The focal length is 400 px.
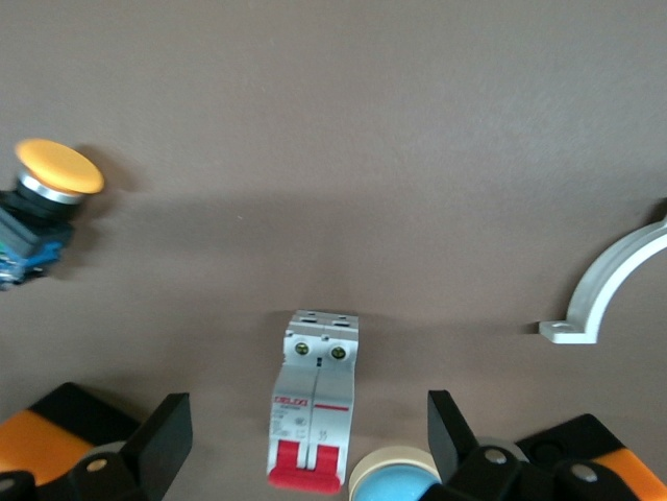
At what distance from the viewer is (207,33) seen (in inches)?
8.35

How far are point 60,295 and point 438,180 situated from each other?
9.23 inches

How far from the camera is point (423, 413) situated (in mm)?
243

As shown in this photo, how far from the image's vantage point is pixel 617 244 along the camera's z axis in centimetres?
21.4

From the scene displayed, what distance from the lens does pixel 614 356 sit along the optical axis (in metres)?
0.229

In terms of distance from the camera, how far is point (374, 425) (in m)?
0.247

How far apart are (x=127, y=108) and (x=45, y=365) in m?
0.170

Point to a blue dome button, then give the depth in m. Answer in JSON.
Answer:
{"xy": [400, 480], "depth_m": 0.224}

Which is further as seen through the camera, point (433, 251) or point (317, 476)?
point (433, 251)

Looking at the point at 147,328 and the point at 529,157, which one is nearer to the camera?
the point at 529,157

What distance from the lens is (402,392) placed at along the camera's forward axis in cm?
24.1

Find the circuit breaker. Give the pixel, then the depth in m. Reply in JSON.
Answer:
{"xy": [314, 412], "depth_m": 0.176}

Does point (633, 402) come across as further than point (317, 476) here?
Yes

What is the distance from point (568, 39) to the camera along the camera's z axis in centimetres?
20.1

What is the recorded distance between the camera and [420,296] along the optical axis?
23.0 centimetres

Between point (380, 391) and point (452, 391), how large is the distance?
0.043 metres

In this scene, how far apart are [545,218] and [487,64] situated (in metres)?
0.087

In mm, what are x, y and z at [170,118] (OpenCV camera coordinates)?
(-91, -74, 221)

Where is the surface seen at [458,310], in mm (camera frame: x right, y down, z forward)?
(70, 33, 230)
